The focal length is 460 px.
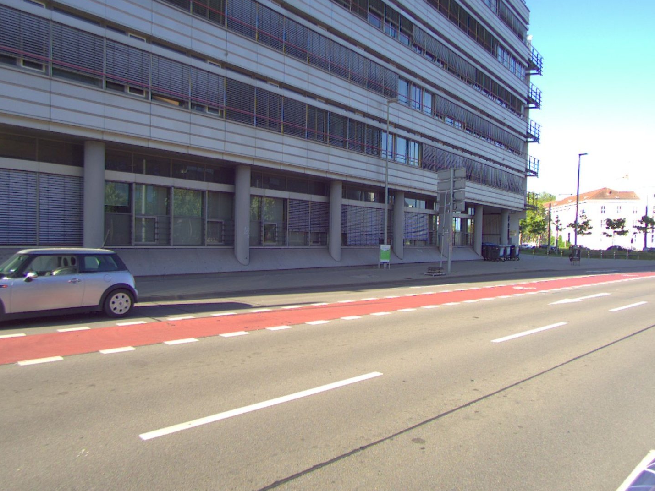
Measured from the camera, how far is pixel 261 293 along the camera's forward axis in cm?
1376

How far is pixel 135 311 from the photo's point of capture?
931 centimetres

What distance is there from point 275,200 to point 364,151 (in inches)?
226

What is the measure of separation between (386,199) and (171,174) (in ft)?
39.0

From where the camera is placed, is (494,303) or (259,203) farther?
(259,203)

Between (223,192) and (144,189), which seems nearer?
(144,189)

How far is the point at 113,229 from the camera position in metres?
14.9

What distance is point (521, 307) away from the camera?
38.1ft

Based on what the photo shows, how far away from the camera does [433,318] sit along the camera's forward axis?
9563 mm

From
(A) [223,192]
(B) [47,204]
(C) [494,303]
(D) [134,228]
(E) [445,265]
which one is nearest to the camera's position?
(C) [494,303]

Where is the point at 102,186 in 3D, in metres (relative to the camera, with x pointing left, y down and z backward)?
(7.08, -1.80, -13.83)

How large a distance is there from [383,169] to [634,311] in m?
15.1

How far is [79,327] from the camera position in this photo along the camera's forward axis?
7866mm

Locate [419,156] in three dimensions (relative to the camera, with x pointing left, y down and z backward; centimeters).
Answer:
(-555, -520, -2814)

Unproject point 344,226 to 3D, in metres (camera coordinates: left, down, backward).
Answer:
(-0.85, -0.96, -24.17)

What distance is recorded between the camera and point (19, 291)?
783cm

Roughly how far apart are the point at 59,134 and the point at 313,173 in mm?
10837

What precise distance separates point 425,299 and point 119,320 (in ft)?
26.6

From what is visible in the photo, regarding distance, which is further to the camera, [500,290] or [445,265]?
[445,265]

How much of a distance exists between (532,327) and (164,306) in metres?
7.94

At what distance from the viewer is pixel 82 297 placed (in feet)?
28.2

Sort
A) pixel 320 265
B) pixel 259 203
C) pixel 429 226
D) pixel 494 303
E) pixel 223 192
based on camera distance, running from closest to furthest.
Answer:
1. pixel 494 303
2. pixel 223 192
3. pixel 259 203
4. pixel 320 265
5. pixel 429 226

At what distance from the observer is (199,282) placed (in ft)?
48.4
